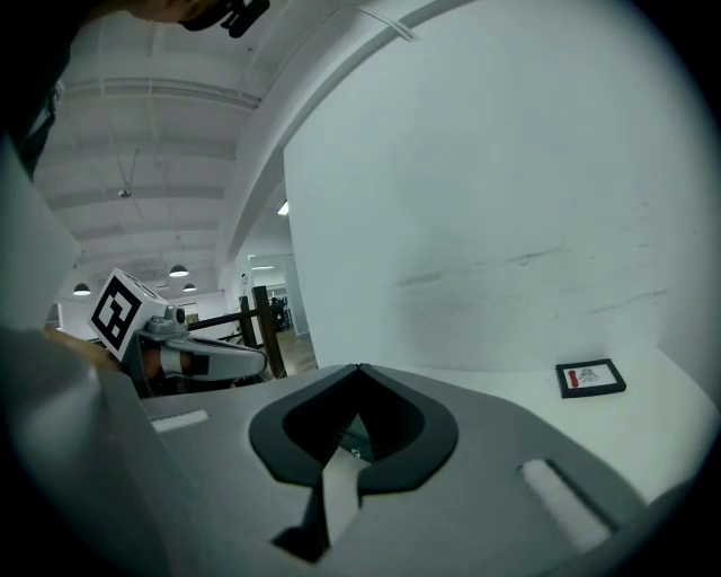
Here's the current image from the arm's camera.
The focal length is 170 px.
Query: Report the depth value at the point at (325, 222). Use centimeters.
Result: around 73.0 centimetres
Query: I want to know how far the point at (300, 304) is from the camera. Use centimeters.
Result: around 463.9 centimetres
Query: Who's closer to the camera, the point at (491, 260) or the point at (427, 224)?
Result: the point at (491, 260)
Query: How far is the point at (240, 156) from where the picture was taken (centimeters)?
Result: around 168.0 centimetres
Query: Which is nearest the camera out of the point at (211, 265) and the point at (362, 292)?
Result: the point at (362, 292)
